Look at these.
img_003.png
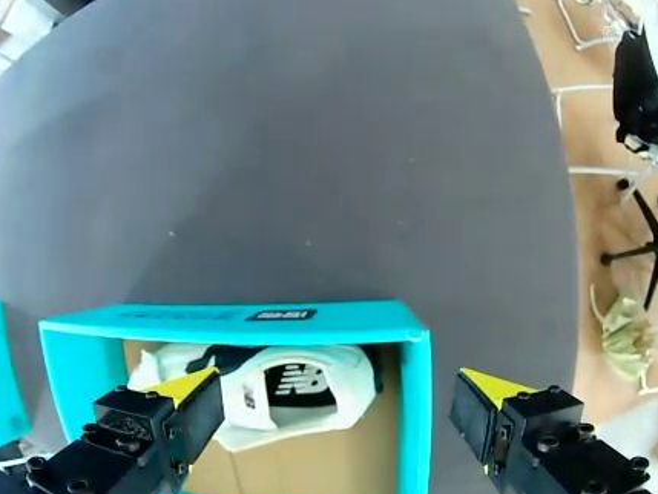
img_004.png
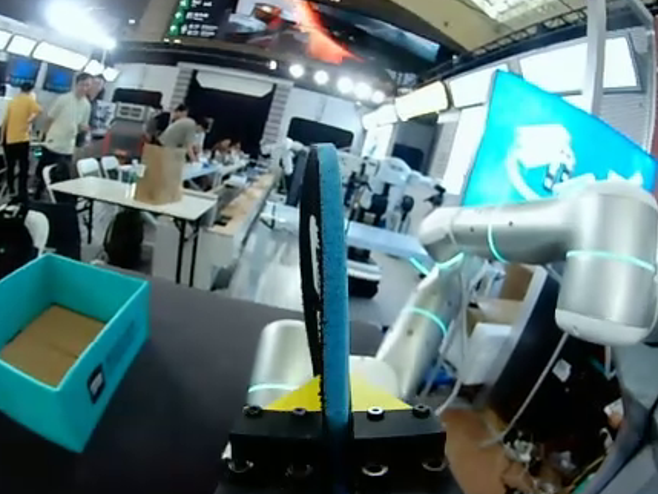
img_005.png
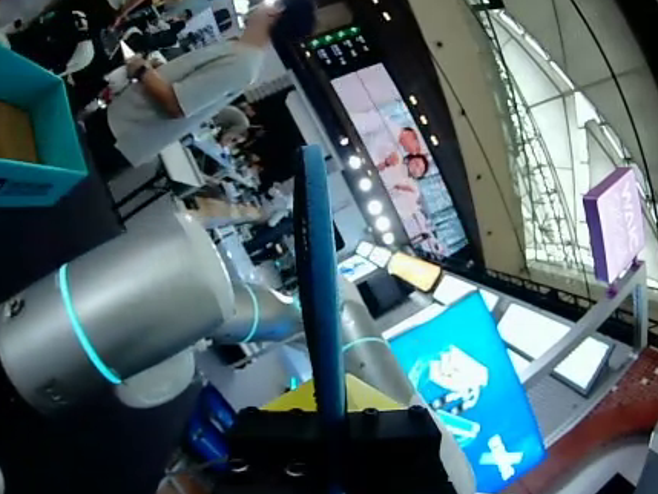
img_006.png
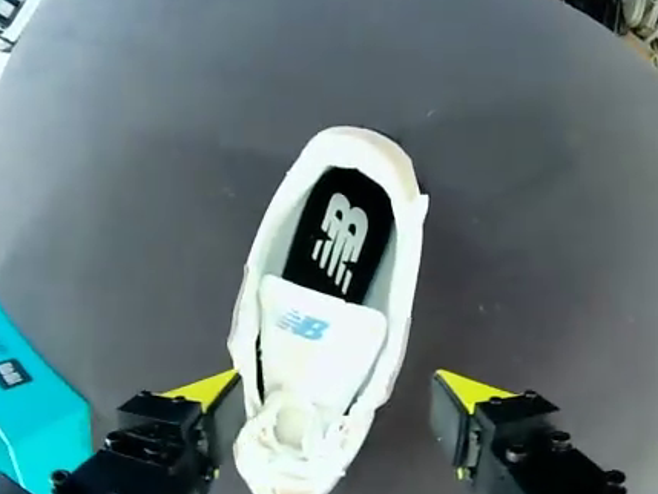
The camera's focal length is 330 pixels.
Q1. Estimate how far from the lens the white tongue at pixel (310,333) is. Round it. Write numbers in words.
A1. fifteen centimetres

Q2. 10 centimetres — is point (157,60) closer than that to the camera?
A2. nope

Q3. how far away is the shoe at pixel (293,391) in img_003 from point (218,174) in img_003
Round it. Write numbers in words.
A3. twenty-five centimetres

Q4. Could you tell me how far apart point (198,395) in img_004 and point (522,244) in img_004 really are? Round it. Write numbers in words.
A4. sixty centimetres

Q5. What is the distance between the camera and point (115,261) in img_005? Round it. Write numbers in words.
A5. eighteen centimetres

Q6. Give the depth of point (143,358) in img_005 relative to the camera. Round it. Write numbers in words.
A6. nineteen centimetres

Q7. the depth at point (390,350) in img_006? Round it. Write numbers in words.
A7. fifteen centimetres

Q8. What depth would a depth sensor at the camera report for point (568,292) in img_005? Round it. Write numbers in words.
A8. three hundred eighty-three centimetres

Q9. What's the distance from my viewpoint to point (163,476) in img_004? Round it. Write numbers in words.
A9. thirty-four centimetres

